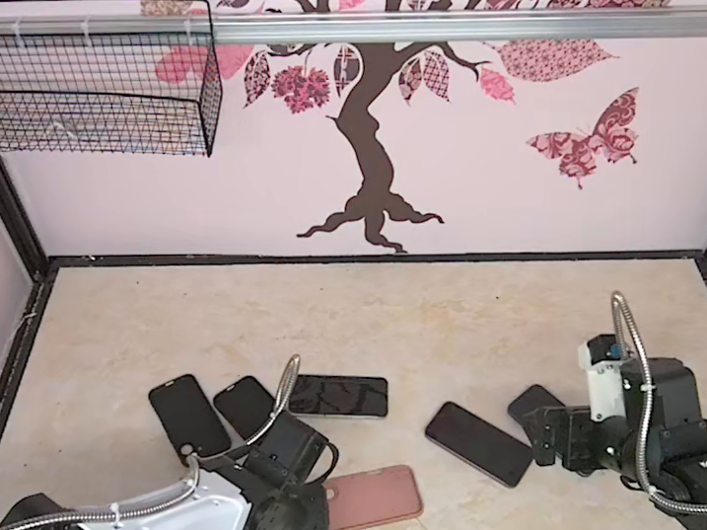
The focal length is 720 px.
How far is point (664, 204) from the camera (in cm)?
123.0
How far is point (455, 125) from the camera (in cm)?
110.4
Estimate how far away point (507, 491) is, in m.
0.961
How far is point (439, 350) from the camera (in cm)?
111.4
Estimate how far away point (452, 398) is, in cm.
105.1
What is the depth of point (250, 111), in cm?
107.0
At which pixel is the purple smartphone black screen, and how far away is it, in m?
(484, 443), 1.006 m
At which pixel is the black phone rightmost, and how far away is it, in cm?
(533, 399), 105.3 cm
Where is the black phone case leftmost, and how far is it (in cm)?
(193, 429), 101.9 cm
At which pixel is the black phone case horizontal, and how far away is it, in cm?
(375, 396), 106.0 cm
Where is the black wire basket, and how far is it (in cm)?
(13, 75), 96.8 cm
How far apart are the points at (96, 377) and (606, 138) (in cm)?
87.6
